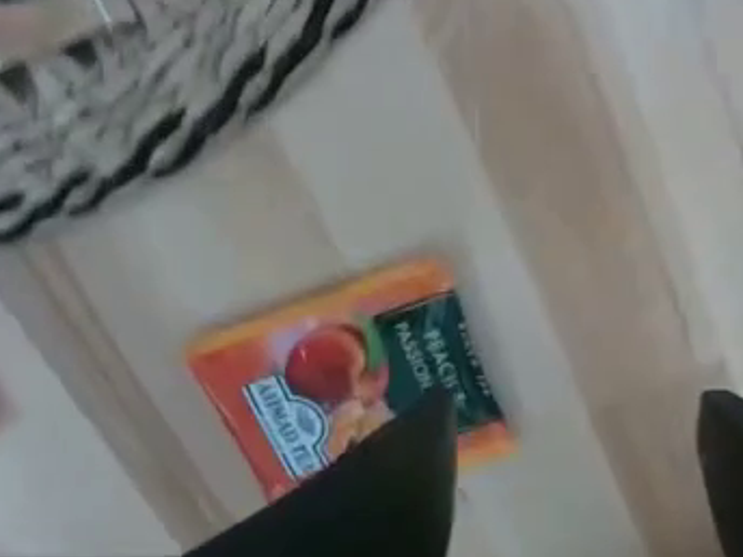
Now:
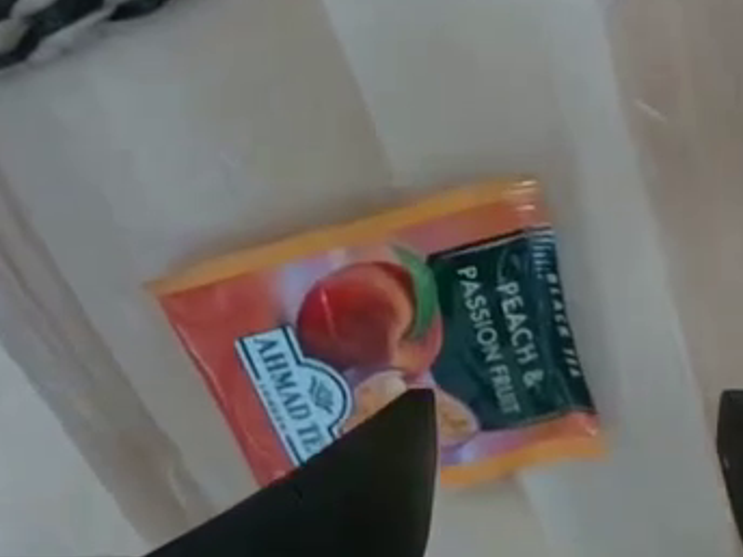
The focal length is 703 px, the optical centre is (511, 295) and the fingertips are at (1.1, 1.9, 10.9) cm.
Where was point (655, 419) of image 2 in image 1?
[553, 425]
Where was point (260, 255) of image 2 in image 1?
[258, 325]
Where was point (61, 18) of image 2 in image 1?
[119, 180]
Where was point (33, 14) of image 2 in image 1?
[101, 179]
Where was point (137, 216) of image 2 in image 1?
[171, 307]
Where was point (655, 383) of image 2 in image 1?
[548, 396]
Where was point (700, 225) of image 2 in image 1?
[563, 274]
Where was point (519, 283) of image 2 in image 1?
[439, 331]
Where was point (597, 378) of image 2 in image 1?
[503, 395]
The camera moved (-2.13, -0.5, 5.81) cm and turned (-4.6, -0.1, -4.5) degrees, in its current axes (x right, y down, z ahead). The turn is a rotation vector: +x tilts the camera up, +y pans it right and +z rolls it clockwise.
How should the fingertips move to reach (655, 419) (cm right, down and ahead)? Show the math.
Same point in image 1: (553, 425)
Lens distortion: small
Without the rotation = (553, 425) rotated by (4.6, 0.1, 4.5) degrees = (546, 370)
Disparity in x = 546 - 655 = -109 px
Pixels from centre = 546 - 511 = 35 px
Depth = (focal length · move right - pixels from centre · move ahead) / disparity = (703 · (-2.13) - 35 · 5.81) / (-109) = (-1497.39 - 203.35) / (-109) = -1700.74 / (-109) = 15.6 cm
Right of the camera = (x - centre x) · depth / focal length = (655 - 511) · 15.6 / 703 = 3.2 cm
Down from the camera = (y - centre y) · depth / focal length = (419 - 295) · 15.6 / 703 = 2.8 cm
Offset = (right, down, depth) - fingertips = (3.2, 2.8, 15.6) - (1.1, 1.9, 10.9) = (2.1, 0.9, 4.7) cm
Is that point where the fingertips would close? no
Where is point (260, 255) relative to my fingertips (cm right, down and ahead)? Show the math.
Same point in image 1: (258, 325)
Lens distortion: small
Without the rotation = (258, 325) rotated by (4.6, 0.1, 4.5) degrees = (260, 249)
Disparity in y = 249 - 255 = -6 px, too small to triangulate
Depth by eye ≈ 13.3 cm
Right of the camera = (x - centre x) · depth / focal length = (260 - 511) · 13.3 / 703 = -4.7 cm
Down from the camera = (y - centre y) · depth / focal length = (255 - 295) · 13.3 / 703 = -0.8 cm
Offset = (right, down, depth) - fingertips = (-4.7, -0.8, 13.3) - (1.1, 1.9, 10.9) = (-5.8, -2.7, 2.4) cm
Is that point where the fingertips would close? no
